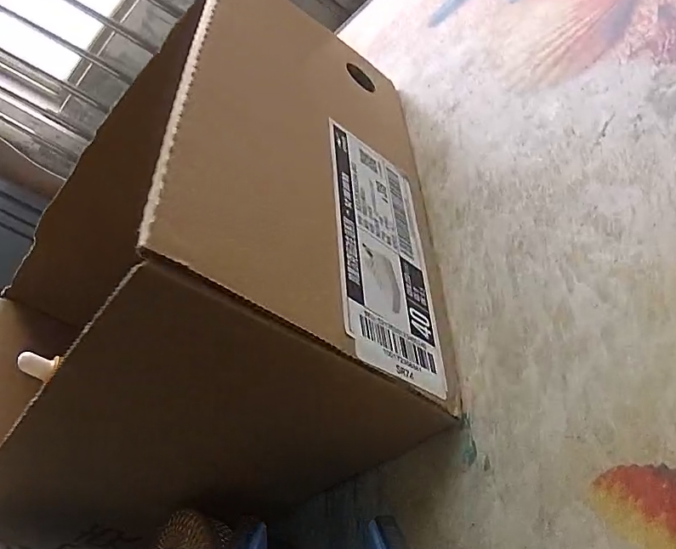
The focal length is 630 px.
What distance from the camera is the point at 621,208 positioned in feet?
0.58

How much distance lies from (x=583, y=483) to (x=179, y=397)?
10.8 cm

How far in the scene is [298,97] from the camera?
0.742 feet

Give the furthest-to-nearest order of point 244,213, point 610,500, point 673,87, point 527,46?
1. point 527,46
2. point 673,87
3. point 244,213
4. point 610,500

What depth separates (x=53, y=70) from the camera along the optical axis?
172.5 cm

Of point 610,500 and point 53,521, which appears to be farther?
point 53,521

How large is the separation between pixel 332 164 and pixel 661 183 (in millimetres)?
106

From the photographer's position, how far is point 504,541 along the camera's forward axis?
154 mm

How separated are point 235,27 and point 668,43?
0.509ft

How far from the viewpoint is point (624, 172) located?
18.2 centimetres

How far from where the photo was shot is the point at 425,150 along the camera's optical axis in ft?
0.90

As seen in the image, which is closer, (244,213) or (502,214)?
(244,213)

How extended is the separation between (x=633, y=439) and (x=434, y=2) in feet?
0.93

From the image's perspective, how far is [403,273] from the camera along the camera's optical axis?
8.10 inches

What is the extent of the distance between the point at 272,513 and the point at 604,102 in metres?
0.19

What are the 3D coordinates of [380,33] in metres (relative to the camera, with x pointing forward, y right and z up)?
(0.377, 0.027, 0.151)

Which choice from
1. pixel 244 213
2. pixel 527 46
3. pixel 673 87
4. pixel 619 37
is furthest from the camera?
pixel 527 46

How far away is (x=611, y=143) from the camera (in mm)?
191

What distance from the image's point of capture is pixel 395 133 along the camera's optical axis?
0.913ft

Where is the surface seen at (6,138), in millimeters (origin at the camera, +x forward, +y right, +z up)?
(1854, -1069, 485)

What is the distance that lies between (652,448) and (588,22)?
0.562 feet

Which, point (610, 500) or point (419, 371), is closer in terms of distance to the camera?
point (610, 500)

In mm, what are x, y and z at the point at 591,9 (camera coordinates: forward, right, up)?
(230, 102, 112)
